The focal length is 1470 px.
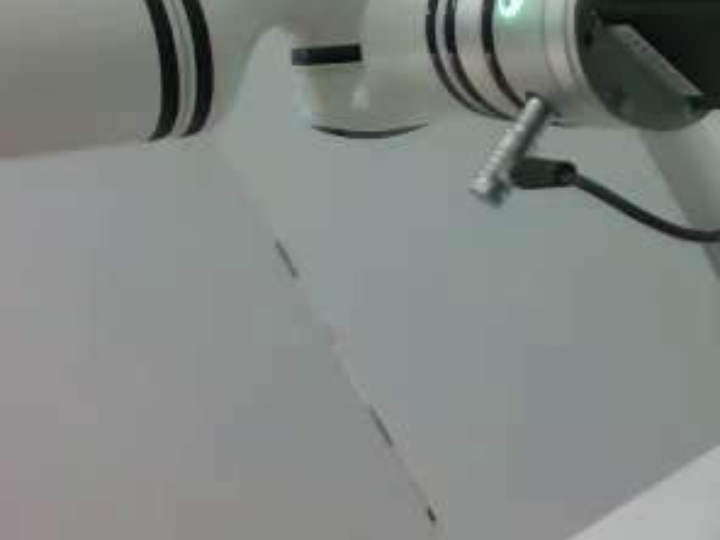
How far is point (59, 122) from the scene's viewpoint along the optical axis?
1.666 ft

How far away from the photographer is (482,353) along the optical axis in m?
1.375

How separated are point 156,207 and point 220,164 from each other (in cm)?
6.9

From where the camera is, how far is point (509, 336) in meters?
1.372

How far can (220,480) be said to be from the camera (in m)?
1.402

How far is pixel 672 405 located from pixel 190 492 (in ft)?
1.479

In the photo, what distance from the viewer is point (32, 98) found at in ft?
1.632

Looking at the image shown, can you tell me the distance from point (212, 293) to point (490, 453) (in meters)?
0.296

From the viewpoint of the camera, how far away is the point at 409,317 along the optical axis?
1.376 m

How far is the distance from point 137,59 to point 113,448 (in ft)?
3.059

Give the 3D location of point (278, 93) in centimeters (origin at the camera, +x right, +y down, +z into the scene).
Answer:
(-7.5, -16.2, 136.6)

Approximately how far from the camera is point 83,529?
140.5 centimetres

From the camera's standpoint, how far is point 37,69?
0.495 metres

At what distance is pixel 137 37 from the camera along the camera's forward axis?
51.1cm

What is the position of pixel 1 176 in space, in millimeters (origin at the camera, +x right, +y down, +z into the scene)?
(-321, -87, 1387)

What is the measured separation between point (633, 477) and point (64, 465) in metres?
0.520

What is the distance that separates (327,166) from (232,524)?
339mm

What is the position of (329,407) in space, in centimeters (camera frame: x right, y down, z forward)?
(-2.7, 12.7, 139.2)
